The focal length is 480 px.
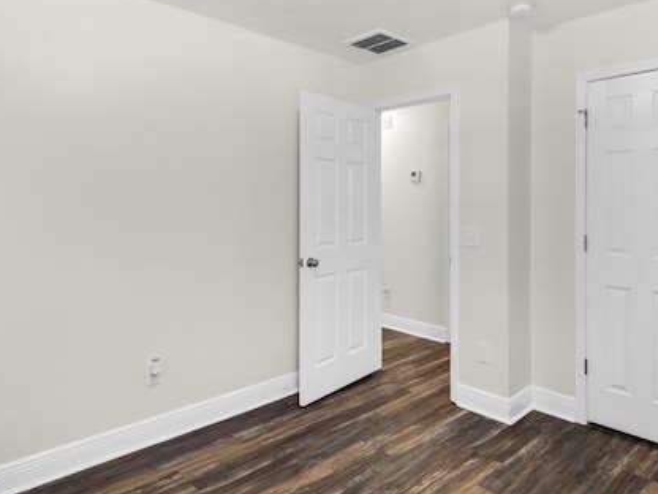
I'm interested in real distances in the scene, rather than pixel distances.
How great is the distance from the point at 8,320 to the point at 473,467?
7.79 feet

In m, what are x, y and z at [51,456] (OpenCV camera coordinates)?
(-1.34, 1.02, 2.62)

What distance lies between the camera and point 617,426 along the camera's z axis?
2743mm

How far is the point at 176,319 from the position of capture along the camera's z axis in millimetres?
3005

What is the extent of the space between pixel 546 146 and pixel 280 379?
2.38 m

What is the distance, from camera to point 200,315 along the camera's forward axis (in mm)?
3102

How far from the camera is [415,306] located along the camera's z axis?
4.98 meters

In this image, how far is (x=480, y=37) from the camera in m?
2.94

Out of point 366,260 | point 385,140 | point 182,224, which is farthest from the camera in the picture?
point 385,140

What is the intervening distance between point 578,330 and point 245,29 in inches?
112

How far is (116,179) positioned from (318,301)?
1.49 metres

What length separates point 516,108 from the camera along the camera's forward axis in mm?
2885

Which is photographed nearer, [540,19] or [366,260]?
[540,19]

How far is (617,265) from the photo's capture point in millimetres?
2667

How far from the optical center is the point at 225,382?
3.23m

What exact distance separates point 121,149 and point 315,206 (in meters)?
1.23

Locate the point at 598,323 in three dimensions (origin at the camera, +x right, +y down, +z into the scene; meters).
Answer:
(1.63, 0.46, 2.78)

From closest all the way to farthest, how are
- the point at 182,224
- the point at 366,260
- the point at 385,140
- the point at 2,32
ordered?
the point at 2,32 < the point at 182,224 < the point at 366,260 < the point at 385,140

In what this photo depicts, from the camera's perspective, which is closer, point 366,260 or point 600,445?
point 600,445

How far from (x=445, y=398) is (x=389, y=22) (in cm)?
253

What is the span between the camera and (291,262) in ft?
11.5

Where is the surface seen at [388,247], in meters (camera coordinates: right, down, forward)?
(0.66, 0.00, 5.23)

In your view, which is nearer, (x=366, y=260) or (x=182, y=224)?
(x=182, y=224)
